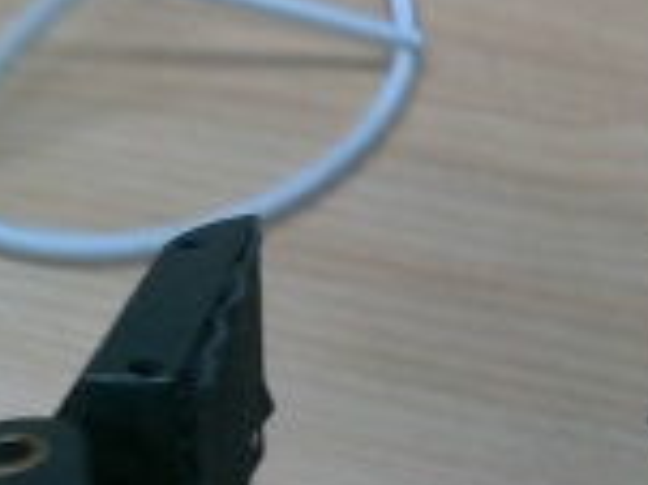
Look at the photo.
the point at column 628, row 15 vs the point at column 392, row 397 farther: The point at column 628, row 15.
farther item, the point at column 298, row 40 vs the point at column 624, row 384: The point at column 298, row 40.
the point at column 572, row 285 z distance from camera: 0.183 metres.
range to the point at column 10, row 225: 0.206 metres.
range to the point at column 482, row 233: 0.193 metres.
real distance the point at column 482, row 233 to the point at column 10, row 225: 0.101 metres.
